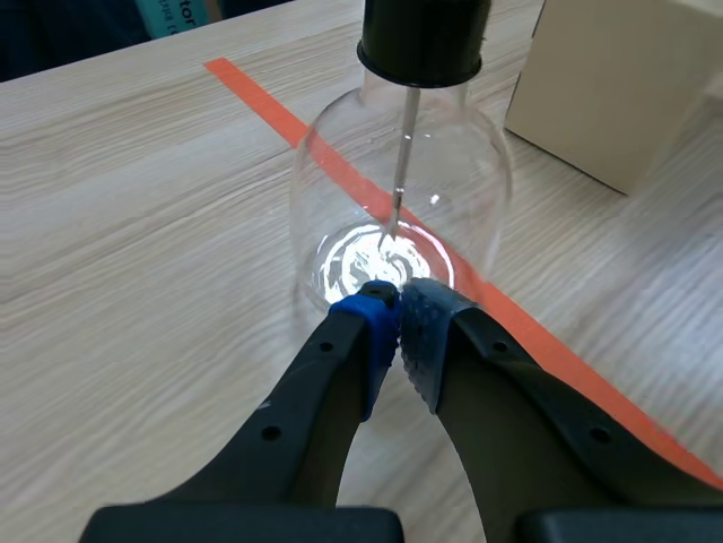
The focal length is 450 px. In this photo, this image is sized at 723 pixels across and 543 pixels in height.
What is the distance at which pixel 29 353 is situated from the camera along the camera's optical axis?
19.7 centimetres

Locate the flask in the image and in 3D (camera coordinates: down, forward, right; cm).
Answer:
(397, 194), at (-3.0, 15.5, 1.1)

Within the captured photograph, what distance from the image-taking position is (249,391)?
19.0 centimetres

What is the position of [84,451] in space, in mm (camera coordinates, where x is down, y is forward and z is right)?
(67, 174, -111)

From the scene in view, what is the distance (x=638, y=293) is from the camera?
0.23m

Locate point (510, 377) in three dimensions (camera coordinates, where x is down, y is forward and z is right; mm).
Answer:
(18, 81, 26)

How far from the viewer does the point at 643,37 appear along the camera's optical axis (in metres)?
0.22

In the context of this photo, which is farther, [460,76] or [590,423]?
[460,76]

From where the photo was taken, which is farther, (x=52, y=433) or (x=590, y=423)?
(x=52, y=433)

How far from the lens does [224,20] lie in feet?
1.28

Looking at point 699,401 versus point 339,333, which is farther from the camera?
point 699,401

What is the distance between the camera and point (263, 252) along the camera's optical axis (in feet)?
0.77

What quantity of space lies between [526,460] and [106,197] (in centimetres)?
26.6

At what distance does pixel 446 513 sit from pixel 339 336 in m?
0.11

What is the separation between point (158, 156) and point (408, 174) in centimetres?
19.6

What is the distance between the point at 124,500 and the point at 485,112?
0.31 m

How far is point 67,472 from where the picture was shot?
0.555 feet

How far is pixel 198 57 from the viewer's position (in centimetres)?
35.2
